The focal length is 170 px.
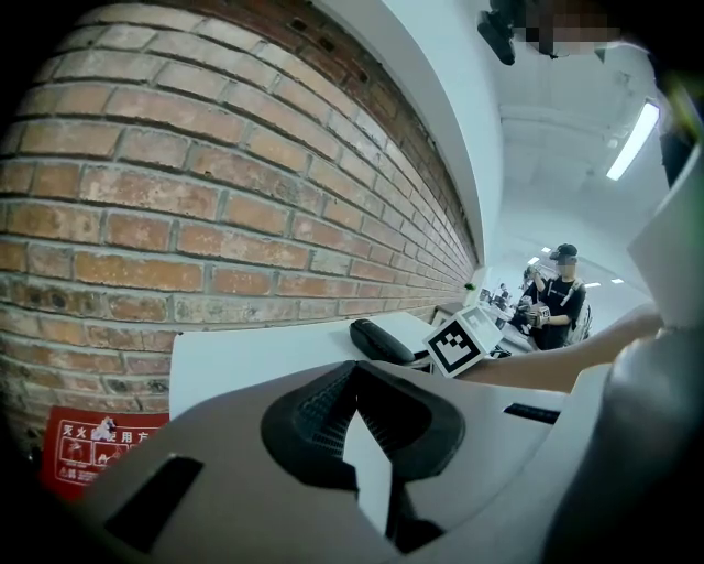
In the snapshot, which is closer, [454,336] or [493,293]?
[454,336]

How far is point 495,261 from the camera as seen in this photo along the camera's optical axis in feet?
8.50

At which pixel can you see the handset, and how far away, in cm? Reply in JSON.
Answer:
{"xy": [380, 343], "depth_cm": 32.0}

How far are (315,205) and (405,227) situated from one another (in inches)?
13.81

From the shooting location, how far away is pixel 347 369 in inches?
3.76

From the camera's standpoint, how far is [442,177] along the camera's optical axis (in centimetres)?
61.9

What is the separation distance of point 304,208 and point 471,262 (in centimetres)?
216.5

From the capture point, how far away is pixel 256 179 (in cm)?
21.6

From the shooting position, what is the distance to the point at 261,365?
0.751 ft

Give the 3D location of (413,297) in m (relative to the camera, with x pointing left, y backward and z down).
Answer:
(-0.297, -0.797, 0.081)

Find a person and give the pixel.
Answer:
(561, 292)

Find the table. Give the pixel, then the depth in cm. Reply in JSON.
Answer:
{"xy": [254, 358], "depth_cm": 23.4}

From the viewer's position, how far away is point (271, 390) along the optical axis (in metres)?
0.07

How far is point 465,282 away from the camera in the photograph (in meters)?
1.93

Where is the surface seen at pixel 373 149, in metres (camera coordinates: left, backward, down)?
(-0.049, -0.339, -0.322)

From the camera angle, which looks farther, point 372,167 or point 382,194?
point 382,194

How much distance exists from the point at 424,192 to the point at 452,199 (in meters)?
0.37

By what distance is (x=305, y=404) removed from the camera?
6.1cm

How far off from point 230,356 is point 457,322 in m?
0.33

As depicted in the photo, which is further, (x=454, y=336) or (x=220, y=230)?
(x=220, y=230)
